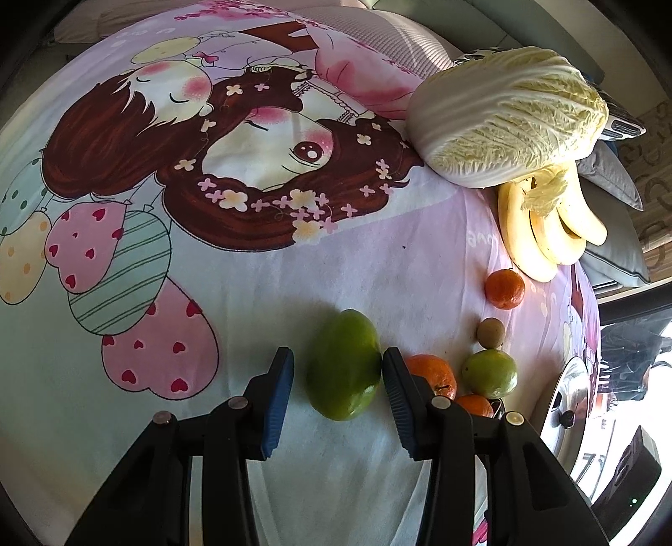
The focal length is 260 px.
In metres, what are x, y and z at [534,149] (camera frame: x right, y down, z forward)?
(0.137, -0.096, 0.117)

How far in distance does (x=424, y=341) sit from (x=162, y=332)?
0.154m

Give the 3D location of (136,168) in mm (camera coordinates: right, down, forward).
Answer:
(-126, -76, 113)

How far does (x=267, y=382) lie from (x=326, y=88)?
229 millimetres

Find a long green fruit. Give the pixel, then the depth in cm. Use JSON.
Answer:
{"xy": [342, 366], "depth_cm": 11.4}

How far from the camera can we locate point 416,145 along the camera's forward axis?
192 mm

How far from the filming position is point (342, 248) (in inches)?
5.97

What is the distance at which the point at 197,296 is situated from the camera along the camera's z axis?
116 mm

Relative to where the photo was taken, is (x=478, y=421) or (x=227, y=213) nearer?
(x=478, y=421)

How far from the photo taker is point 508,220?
202mm

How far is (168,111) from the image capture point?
0.123m

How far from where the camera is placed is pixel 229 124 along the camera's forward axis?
141mm

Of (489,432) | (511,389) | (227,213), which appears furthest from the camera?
(511,389)

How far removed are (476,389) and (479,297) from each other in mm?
74

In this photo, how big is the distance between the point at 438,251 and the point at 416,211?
0.035 m

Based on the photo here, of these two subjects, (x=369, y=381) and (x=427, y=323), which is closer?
(x=369, y=381)

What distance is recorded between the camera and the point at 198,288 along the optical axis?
0.385 feet

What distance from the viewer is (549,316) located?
236mm
